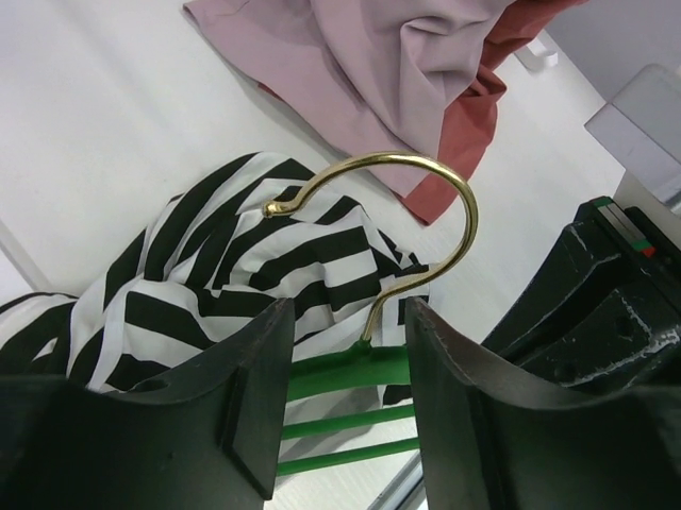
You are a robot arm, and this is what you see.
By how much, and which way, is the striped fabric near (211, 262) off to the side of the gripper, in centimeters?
left 9.9cm
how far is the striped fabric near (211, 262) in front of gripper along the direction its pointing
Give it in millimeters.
107mm
